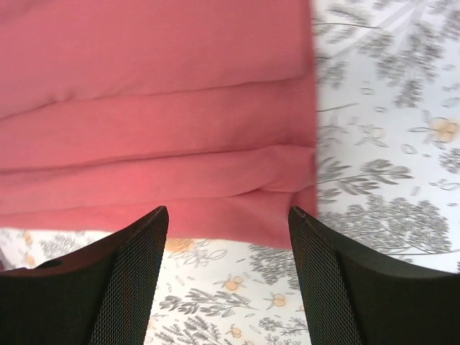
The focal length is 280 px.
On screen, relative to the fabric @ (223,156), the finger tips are lower.
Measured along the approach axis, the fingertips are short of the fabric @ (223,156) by 3.0 in.
